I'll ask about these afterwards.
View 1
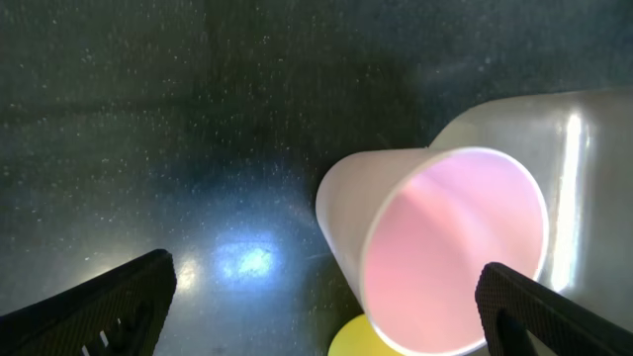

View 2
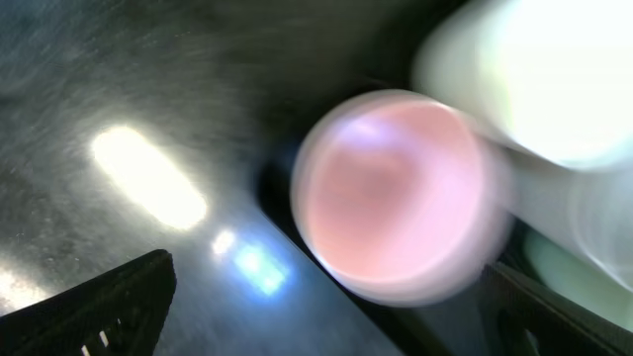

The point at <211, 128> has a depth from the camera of 7.5 inches.
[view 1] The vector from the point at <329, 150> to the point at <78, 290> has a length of 5.1 inches.
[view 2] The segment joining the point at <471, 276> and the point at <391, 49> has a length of 6.7 inches.
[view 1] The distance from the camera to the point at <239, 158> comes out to 6.3 inches.
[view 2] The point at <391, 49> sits 7.8 inches from the camera.
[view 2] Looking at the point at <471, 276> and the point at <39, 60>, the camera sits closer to the point at <39, 60>.
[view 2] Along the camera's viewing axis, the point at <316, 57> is 7.6 inches out.
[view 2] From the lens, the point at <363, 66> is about 7.7 inches away.
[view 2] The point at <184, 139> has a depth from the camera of 7.5 inches.
